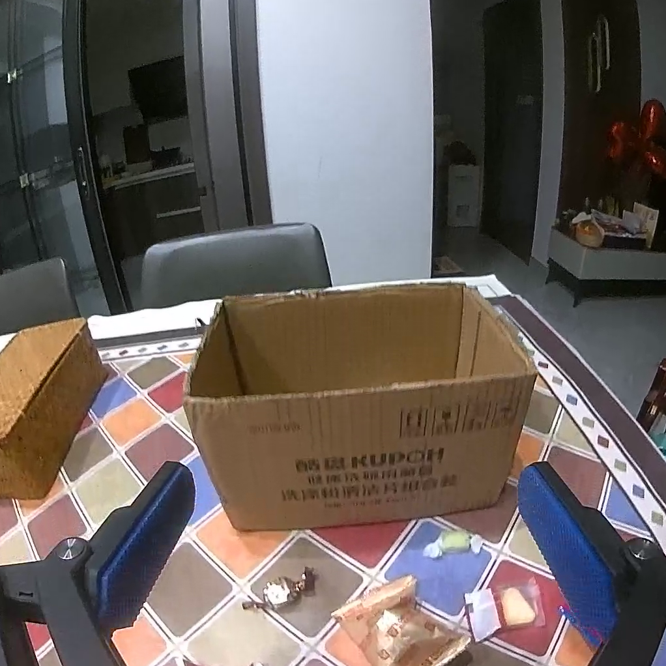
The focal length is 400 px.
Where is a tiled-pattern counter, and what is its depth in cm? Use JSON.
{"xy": [294, 560], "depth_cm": 28.6}
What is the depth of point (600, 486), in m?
0.319
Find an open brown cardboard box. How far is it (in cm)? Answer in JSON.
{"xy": [360, 403], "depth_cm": 23.2}
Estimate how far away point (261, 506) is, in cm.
28.3
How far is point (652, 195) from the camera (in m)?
1.953
